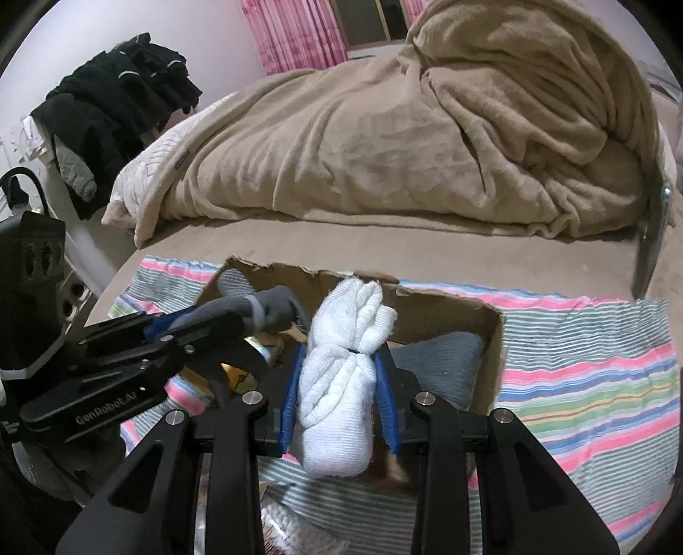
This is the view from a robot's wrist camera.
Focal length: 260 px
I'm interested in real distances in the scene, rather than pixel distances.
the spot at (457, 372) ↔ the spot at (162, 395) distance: 158 mm
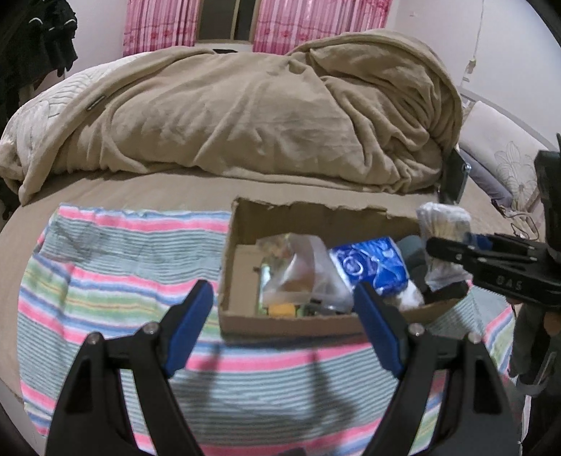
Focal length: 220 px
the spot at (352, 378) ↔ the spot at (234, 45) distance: 2906 mm
